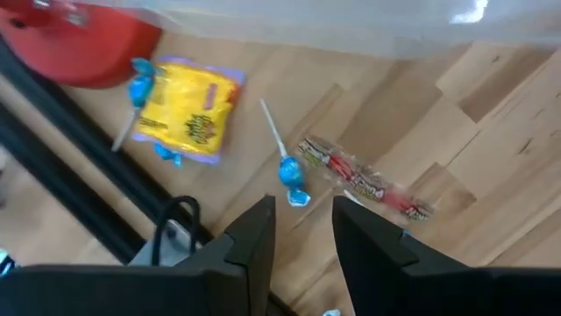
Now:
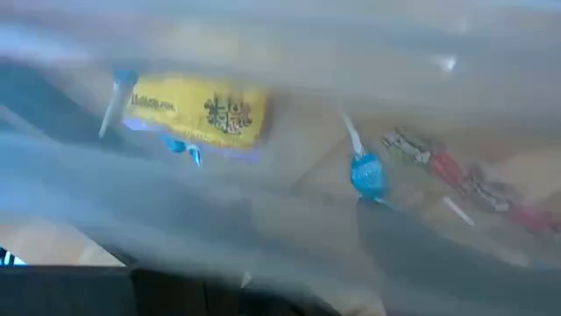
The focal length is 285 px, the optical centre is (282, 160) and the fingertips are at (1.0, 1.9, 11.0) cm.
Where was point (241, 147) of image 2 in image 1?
[207, 153]
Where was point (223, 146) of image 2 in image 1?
[196, 153]
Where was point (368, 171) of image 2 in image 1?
[289, 167]
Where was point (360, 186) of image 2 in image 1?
[285, 178]
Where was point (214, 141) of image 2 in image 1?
[190, 150]
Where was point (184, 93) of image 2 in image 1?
[173, 115]
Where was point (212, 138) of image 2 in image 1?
[189, 147]
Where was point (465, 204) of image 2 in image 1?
[357, 193]
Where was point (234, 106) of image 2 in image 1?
[204, 124]
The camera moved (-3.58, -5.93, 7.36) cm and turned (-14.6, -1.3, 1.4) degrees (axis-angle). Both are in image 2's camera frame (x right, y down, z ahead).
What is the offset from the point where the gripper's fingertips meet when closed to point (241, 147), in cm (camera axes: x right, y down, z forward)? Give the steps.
Same point in image 1: (207, 153)
Lens distortion: small
Without the rotation = (207, 153) rotated by (14.6, 1.3, -1.4) degrees = (210, 80)
Parallax in y = 80 - 147 = -67 px
Pixels from centre = 80 - 160 = -80 px
Depth = (focal length * move down - pixels from centre * move ahead) / parallax = (285 * (-5.93) - (-80) * 7.36) / (-67) = (-1690.05 - (-588.8)) / (-67) = -1101.25 / (-67) = 16.4 cm
Right of the camera = (x - centre x) * depth / focal length = (241 - 282) * 16.4 / 285 = -2.4 cm
Down from the camera = (y - centre y) * depth / focal length = (147 - 160) * 16.4 / 285 = -0.7 cm
From the fingertips = (right, down, depth) - fingertips = (-2.4, -0.7, 16.4) - (1.0, 1.9, 11.0) = (-3.4, -2.6, 5.4) cm
Is that point where the fingertips would close? no
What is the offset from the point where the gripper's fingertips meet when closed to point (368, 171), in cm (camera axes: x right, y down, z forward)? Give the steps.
Same point in image 1: (289, 167)
Lens distortion: small
Without the rotation = (289, 167) rotated by (14.6, 1.3, -1.4) degrees = (295, 93)
Parallax in y = 93 - 171 = -78 px
Pixels from centre = 93 - 160 = -67 px
Depth = (focal length * move down - pixels from centre * move ahead) / parallax = (285 * (-5.93) - (-67) * 7.36) / (-78) = (-1690.05 - (-493.12)) / (-78) = -1196.93 / (-78) = 15.3 cm
Right of the camera = (x - centre x) * depth / focal length = (368 - 282) * 15.3 / 285 = 4.6 cm
Down from the camera = (y - centre y) * depth / focal length = (171 - 160) * 15.3 / 285 = 0.6 cm
From the fingertips = (right, down, depth) - fingertips = (4.6, 0.6, 15.3) - (1.0, 1.9, 11.0) = (3.6, -1.3, 4.3) cm
Is that point where the fingertips would close? no
